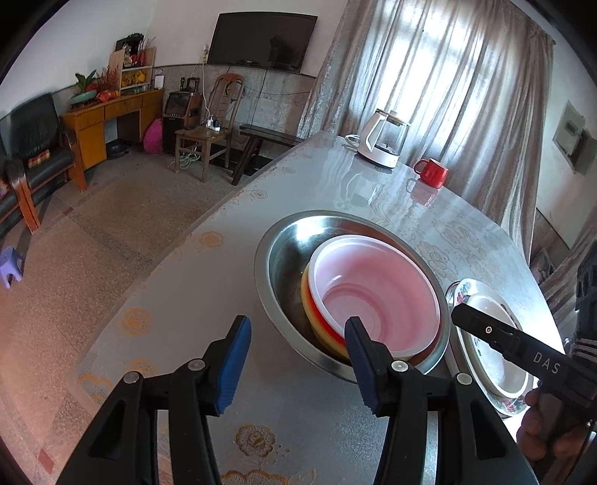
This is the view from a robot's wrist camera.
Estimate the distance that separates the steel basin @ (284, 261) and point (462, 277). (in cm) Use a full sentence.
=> The segment joining the steel basin @ (284, 261) and point (462, 277) has a length of 32.9 cm.
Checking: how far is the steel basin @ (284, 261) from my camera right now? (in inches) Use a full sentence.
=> In this image, the depth of the steel basin @ (284, 261) is roughly 7.4 in.
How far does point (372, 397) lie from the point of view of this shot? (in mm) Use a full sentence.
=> The estimated depth of point (372, 397) from the camera is 66 mm.
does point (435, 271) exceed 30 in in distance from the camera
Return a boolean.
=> False
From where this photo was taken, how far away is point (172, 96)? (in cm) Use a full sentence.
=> The estimated depth of point (172, 96) from the camera is 167.3 cm.
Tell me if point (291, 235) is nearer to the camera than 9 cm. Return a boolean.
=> False
